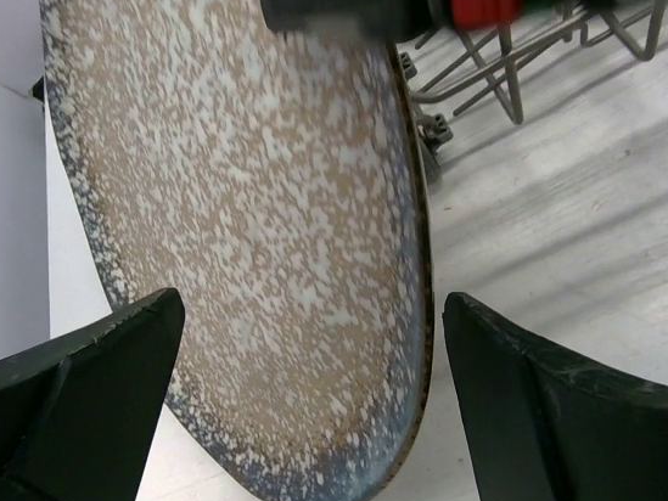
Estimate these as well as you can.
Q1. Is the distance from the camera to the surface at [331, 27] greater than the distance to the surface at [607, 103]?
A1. Nope.

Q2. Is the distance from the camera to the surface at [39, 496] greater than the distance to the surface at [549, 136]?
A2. Nope.

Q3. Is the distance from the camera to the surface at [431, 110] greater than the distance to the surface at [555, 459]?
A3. Yep.

